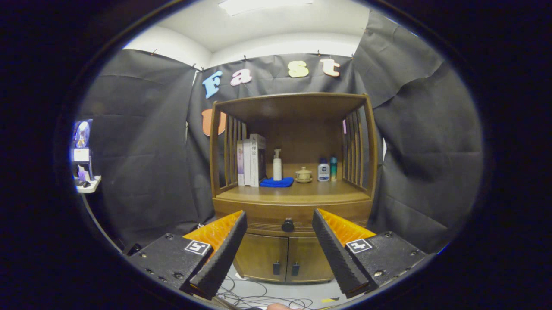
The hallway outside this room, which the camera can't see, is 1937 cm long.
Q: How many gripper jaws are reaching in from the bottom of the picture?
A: Two jaws
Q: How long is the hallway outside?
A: 1937 cm
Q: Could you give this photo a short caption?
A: A robot gripper faces a small cabinet holding bottles, books and a blue cloth, with black sheeting behind it.
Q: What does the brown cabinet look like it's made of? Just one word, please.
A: Wood
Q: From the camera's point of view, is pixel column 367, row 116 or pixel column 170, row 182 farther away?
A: pixel column 170, row 182
